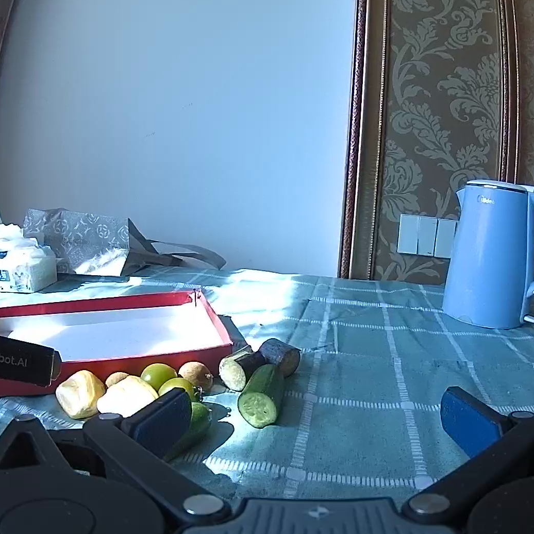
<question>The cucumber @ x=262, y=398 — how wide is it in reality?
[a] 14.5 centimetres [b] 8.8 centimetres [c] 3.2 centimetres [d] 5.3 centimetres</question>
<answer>c</answer>
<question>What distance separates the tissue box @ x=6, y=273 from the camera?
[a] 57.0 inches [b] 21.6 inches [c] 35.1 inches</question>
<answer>b</answer>
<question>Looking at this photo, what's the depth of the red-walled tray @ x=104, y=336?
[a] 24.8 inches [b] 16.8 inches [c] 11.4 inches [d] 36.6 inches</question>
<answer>b</answer>
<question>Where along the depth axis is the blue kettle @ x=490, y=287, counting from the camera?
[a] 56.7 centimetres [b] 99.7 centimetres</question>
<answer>a</answer>
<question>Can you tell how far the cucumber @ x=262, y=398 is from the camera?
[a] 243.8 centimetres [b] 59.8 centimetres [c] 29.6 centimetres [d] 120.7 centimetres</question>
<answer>c</answer>
